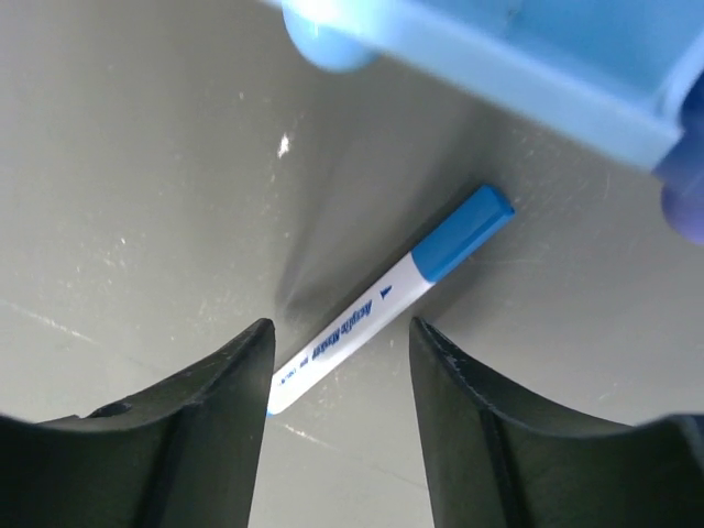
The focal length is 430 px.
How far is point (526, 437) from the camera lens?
51mm

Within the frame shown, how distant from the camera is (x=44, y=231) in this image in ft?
0.496

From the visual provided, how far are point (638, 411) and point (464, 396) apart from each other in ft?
0.390

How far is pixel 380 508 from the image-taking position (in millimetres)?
220

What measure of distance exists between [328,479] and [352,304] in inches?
4.39

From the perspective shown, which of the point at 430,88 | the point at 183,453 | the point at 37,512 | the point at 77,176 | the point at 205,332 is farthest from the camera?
the point at 205,332

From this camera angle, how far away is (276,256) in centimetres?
14.3

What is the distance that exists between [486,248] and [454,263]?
1.4cm

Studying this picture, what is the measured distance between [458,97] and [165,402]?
96mm

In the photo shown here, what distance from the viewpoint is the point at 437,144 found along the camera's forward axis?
0.116m

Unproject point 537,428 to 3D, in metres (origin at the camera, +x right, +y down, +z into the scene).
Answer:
(0.026, 0.023, 0.060)

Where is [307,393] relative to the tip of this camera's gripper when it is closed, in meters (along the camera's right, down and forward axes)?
(-0.015, 0.032, 0.029)

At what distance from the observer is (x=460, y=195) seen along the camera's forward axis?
12.3 cm

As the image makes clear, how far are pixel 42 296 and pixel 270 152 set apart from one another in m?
0.118

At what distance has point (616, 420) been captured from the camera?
0.163 meters

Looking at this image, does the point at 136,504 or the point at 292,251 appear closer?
the point at 136,504

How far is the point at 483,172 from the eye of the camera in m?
0.118

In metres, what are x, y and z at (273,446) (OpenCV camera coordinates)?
(-0.036, 0.083, 0.199)

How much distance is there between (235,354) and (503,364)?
0.098m

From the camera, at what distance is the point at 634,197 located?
11.6 centimetres

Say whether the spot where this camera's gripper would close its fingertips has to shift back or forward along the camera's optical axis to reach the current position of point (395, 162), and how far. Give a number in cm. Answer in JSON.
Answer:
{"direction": "back", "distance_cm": 2.9}

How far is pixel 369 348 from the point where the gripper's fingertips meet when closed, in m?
0.018

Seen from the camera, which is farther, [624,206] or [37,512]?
[624,206]

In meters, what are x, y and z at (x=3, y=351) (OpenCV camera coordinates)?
(-0.157, 0.038, 0.192)

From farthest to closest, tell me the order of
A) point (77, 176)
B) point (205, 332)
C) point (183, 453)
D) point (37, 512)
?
point (205, 332) → point (77, 176) → point (183, 453) → point (37, 512)

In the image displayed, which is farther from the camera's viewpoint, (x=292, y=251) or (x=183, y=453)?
(x=292, y=251)

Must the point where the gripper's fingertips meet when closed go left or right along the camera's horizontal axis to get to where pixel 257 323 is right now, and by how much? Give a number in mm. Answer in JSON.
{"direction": "left", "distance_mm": 26}
